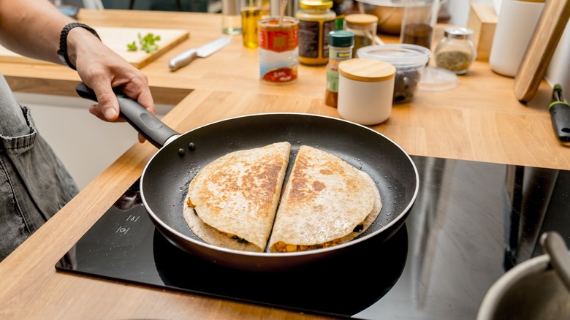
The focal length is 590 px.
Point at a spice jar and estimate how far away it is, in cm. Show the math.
Location: (335, 58)
Opposite edges: (328, 105), (343, 30)
Size in the image = sqrt((343 - 328)**2 + (105 - 30)**2) = 76 px
True size ~ 10.8 cm
Distance from the camera = focal length * true size / size in the image = 590 * 10.8 / 76 = 83.8 cm
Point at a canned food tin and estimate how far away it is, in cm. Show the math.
Location: (278, 50)
Opposite edges: (278, 18), (278, 84)
Size in the image = 84 - 18 = 66 px
True size ~ 10.0 cm
Distance from the camera = focal length * true size / size in the image = 590 * 10.0 / 66 = 89.4 cm
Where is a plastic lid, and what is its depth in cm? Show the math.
Location: (397, 54)
Opposite edges: (356, 51), (430, 56)
Size in the image = sqrt((430 - 356)**2 + (56 - 51)**2) = 74 px
True size ~ 11.0 cm
Distance from the camera = focal length * true size / size in the image = 590 * 11.0 / 74 = 87.7 cm
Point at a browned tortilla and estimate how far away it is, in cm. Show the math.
Location: (324, 201)
Opposite edges: (269, 245), (367, 174)
Size in the image = sqrt((367 - 269)**2 + (245 - 174)**2) = 121 px
True size ~ 13.0 cm
Distance from the camera = focal length * true size / size in the image = 590 * 13.0 / 121 = 63.4 cm
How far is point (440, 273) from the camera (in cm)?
55.4
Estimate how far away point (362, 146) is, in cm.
72.4
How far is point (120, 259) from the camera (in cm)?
56.8
